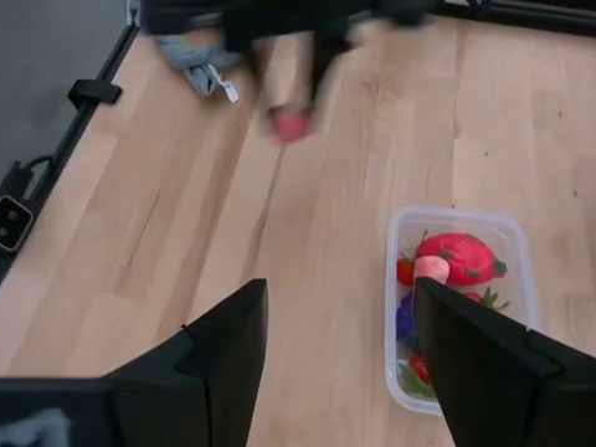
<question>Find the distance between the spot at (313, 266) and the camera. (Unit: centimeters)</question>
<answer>39.1 cm.</answer>
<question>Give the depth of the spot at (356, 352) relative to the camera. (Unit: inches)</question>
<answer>14.0 in.</answer>
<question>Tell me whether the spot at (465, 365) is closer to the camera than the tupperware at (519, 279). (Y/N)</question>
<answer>Y.</answer>
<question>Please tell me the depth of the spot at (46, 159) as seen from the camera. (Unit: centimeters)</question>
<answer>44.1 cm.</answer>
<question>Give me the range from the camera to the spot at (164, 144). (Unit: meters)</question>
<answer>0.453 m.</answer>
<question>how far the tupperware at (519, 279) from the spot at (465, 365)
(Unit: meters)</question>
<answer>0.304 m.</answer>
